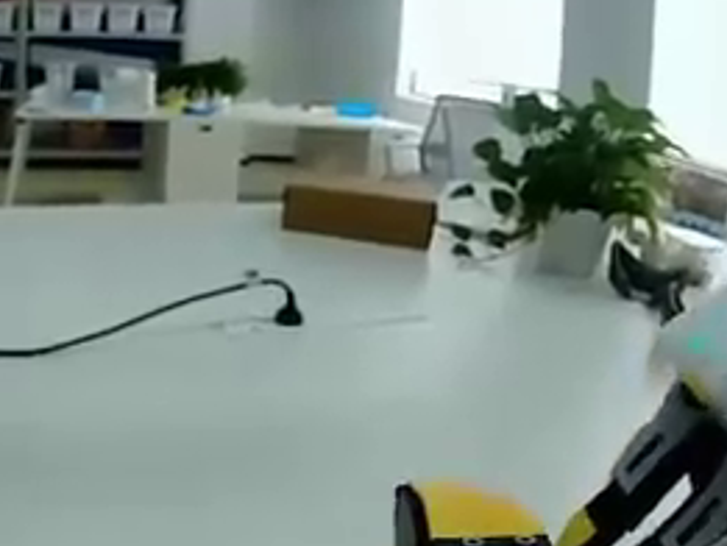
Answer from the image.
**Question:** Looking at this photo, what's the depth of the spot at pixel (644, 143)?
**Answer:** 103.4 centimetres

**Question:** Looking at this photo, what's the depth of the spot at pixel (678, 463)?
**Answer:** 27.1 centimetres

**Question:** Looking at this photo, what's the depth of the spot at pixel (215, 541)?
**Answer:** 37.8 centimetres

